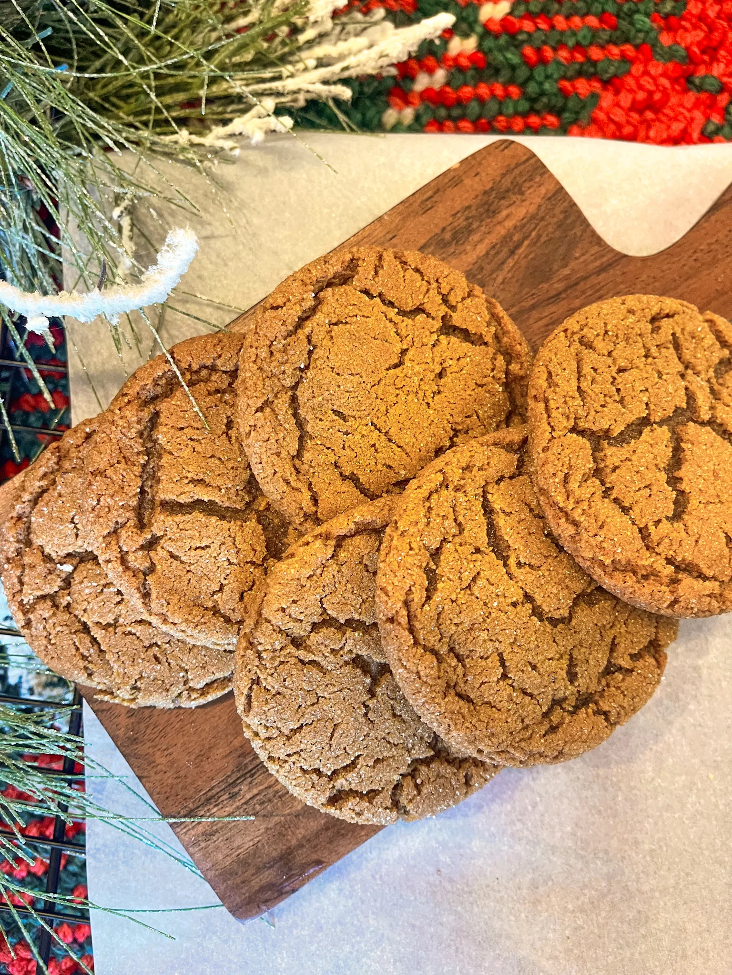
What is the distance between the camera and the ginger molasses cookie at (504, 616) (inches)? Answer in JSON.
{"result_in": 10.6}
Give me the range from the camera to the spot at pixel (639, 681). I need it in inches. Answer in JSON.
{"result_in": 11.2}
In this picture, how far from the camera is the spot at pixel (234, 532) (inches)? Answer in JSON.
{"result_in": 11.3}
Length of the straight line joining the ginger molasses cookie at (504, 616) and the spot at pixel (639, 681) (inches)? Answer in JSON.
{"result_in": 1.6}
